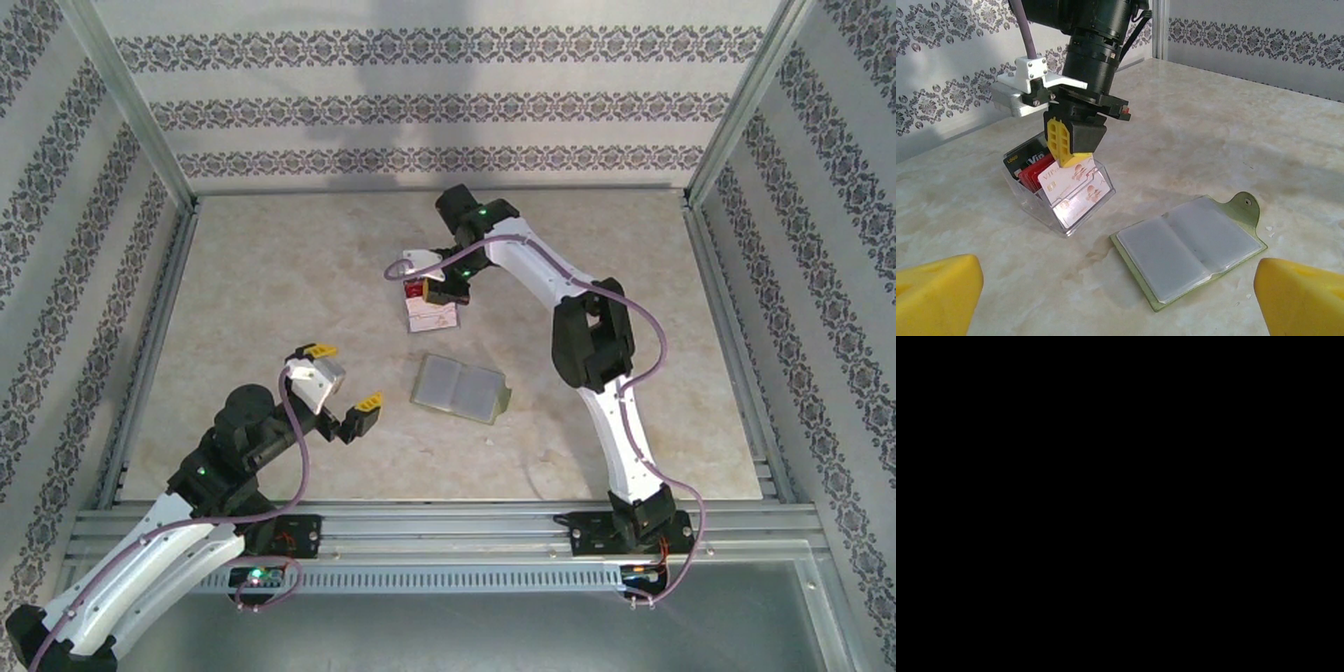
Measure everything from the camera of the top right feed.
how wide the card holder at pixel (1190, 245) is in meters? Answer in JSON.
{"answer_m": 0.102}
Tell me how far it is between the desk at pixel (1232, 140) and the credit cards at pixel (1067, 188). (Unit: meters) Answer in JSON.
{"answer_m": 0.315}
